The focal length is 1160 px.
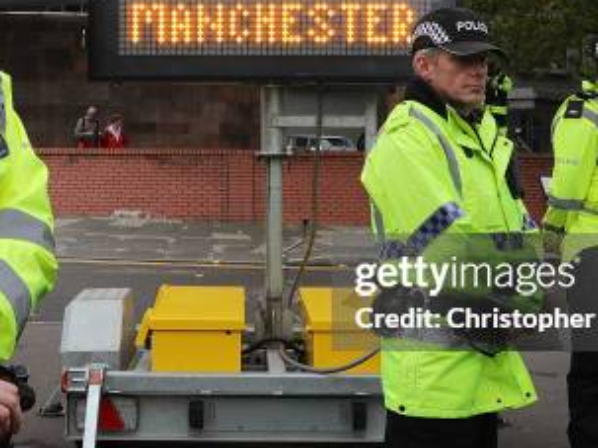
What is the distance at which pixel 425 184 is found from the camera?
3.61m

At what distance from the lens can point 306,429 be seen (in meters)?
5.52

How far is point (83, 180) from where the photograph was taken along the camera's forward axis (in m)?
21.5

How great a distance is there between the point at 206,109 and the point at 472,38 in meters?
23.7

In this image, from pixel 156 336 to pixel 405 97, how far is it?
2211mm

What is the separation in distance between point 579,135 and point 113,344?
2.52 m

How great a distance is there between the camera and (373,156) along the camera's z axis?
12.5ft

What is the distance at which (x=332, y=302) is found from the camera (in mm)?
5915

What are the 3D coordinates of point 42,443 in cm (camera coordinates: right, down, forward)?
(-139, 118, 625)

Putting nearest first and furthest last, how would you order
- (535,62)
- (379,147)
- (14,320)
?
1. (14,320)
2. (379,147)
3. (535,62)

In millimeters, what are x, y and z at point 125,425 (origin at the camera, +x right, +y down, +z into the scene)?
(-822, 951, 5494)

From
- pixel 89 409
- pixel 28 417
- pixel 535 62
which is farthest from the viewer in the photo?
pixel 535 62

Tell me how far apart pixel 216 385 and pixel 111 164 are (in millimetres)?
16395

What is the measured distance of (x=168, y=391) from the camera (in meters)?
5.46

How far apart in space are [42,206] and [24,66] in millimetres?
26669

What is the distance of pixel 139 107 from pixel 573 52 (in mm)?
10051

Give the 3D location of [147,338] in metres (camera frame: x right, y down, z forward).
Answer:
(-0.82, 0.61, 6.21)

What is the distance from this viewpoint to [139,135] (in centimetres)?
2753

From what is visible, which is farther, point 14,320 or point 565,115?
point 565,115

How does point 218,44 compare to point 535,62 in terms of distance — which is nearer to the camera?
point 218,44

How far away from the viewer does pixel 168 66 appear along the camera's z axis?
582 centimetres

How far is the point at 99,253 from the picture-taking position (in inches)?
652

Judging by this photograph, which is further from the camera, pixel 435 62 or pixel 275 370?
pixel 275 370
